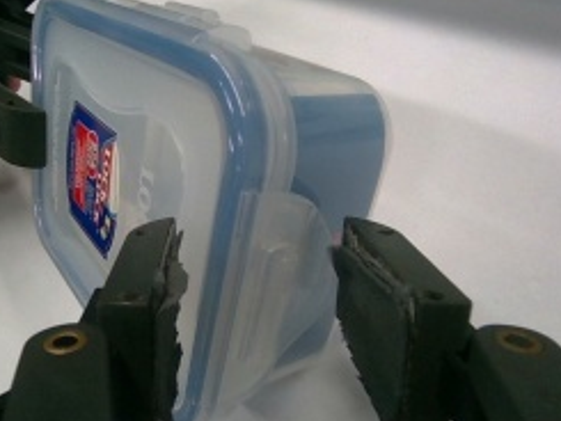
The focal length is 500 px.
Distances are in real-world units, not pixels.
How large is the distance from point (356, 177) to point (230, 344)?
0.048 metres

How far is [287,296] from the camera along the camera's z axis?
0.106 m

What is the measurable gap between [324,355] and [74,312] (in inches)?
4.47

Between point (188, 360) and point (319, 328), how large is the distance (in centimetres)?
4.8

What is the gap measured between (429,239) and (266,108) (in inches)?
3.38

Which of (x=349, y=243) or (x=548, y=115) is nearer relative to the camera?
(x=349, y=243)

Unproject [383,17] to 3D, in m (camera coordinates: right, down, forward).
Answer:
(0.042, -0.080, 0.217)

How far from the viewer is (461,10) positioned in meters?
0.200

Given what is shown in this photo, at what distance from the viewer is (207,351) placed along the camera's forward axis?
9.3 centimetres

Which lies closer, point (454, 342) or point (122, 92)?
point (454, 342)

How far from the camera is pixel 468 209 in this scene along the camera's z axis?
154 mm

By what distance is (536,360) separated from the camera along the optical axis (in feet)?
0.229

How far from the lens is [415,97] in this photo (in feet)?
0.610

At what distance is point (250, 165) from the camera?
0.085 metres

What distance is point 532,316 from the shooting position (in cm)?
13.1

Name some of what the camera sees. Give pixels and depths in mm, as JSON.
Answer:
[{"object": "container", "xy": [191, 117], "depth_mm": 97}]

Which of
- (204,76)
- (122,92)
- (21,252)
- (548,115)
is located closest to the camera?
(204,76)

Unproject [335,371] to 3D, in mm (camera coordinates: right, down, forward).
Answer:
(15, 45, 138)
